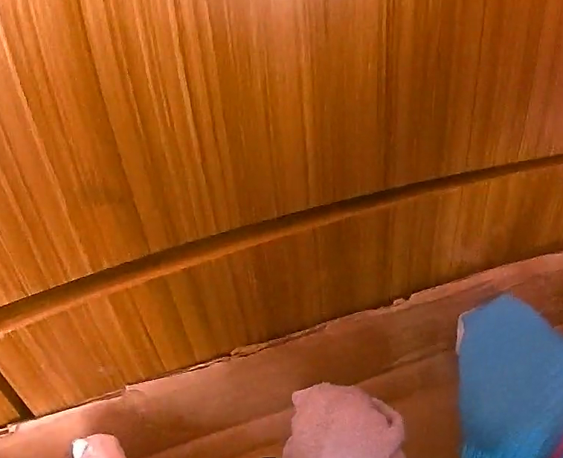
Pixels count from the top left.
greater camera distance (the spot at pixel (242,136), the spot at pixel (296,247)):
The spot at pixel (296,247).
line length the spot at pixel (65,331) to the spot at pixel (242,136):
0.085 metres.
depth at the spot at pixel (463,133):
0.183 metres.
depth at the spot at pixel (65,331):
0.175 metres.
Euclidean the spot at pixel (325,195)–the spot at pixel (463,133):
0.052 metres.
